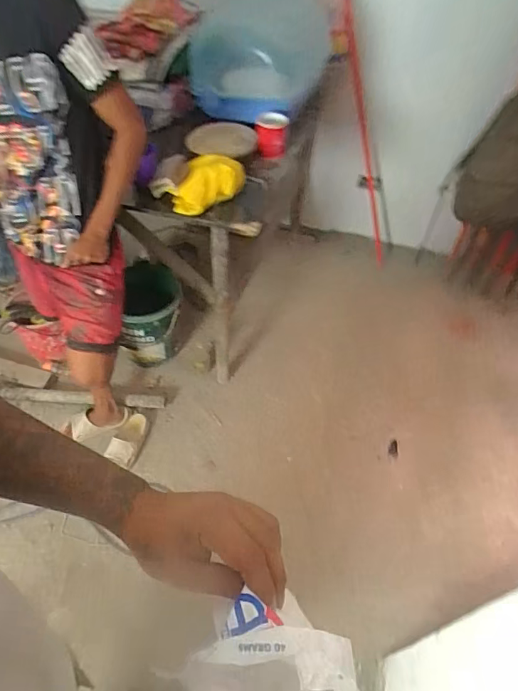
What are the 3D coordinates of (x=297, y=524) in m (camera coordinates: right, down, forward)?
(0.124, 0.592, 1.468)

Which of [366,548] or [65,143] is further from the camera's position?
[366,548]

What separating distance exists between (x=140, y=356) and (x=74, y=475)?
150.9cm

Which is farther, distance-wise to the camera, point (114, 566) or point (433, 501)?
point (433, 501)

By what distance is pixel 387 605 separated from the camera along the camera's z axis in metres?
1.315

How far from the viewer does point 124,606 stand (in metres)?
1.283

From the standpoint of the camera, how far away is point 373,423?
1784 mm

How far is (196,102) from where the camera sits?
1.602 meters

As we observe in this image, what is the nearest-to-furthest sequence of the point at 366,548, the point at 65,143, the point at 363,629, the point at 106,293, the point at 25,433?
the point at 25,433 < the point at 65,143 < the point at 106,293 < the point at 363,629 < the point at 366,548

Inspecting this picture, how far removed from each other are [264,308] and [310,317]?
0.720 ft

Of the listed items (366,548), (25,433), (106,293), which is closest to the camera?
(25,433)

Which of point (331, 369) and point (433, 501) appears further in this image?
point (331, 369)

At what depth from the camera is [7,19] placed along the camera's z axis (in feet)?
2.974

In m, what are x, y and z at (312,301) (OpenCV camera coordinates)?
(0.241, -0.198, 2.202)

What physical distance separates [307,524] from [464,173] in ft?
5.172

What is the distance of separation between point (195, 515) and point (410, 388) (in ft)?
5.755

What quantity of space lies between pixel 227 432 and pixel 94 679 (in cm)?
87.4

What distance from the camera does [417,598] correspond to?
1.322 m

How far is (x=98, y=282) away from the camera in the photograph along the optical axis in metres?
1.132

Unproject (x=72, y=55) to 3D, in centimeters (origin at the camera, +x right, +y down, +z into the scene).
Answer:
(-37.7, -57.7, 93.8)

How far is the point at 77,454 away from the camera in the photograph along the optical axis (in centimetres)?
39.1

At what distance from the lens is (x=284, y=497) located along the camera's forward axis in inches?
60.41

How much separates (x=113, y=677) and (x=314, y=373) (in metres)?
1.292
